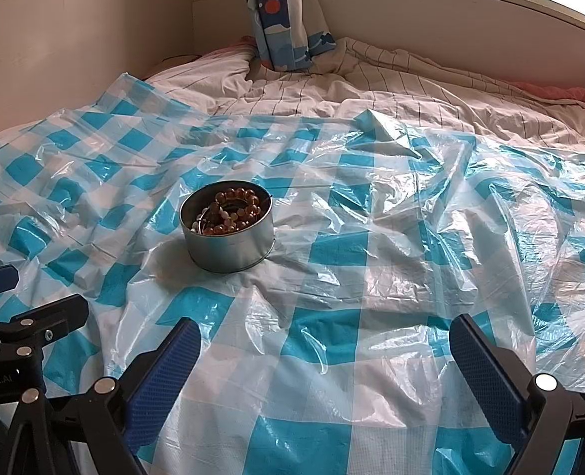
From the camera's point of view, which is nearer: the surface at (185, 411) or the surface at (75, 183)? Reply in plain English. I'd say the surface at (185, 411).
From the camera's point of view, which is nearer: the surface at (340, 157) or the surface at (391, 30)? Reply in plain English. I'd say the surface at (340, 157).
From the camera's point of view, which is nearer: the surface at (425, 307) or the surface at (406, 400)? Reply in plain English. I'd say the surface at (406, 400).
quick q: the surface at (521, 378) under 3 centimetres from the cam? Nope
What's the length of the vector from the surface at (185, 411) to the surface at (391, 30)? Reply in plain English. They're about 120.5 centimetres apart.
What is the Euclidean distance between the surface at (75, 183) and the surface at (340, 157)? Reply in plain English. They're about 43.7 centimetres apart.
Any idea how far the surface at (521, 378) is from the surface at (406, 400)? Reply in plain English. Just about 11.4 centimetres.
